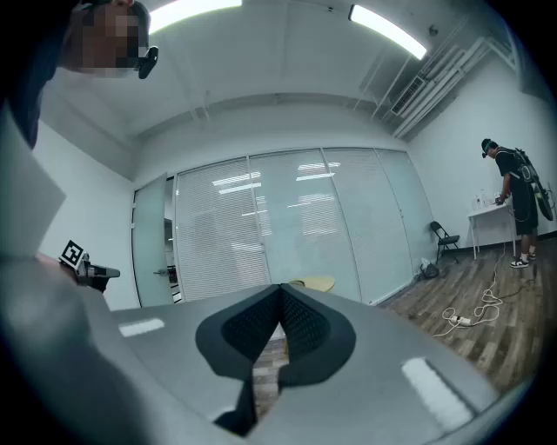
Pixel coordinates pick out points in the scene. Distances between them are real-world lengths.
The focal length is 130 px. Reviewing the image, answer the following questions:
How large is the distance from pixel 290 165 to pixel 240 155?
27.63 inches

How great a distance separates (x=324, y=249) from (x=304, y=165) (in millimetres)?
1159

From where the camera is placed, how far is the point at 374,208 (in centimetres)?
165.2

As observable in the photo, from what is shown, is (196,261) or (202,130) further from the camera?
(202,130)

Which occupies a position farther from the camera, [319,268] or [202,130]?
[202,130]

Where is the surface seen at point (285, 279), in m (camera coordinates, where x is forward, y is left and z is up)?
(1.420, -0.071, -0.687)

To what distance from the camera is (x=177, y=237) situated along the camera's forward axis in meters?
1.44

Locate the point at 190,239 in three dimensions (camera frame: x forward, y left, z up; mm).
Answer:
(1452, 1124, -251)

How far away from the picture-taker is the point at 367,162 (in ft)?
5.94

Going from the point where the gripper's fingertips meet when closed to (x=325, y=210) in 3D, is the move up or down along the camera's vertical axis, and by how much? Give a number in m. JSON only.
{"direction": "up", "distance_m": 0.165}

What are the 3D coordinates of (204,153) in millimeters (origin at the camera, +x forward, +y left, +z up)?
(1661, 1116, 979)

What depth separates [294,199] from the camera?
63.83 inches

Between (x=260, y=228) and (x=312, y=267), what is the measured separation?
769mm

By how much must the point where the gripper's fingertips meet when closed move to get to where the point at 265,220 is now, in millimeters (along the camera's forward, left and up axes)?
(1444, 157, 44)

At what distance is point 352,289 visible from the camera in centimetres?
142.1

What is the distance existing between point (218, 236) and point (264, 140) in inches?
58.45

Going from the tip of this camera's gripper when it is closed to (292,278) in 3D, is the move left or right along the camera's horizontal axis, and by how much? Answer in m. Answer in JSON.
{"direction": "right", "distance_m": 0.158}

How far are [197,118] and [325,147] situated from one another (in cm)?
219.1

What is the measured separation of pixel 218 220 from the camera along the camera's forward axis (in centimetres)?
152.3

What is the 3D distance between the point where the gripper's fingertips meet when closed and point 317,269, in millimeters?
1524

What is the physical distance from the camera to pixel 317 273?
1449 mm

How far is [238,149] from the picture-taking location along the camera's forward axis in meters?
1.69

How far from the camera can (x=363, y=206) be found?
5.399 ft

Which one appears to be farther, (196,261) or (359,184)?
(359,184)

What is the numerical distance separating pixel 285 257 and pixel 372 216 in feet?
4.43
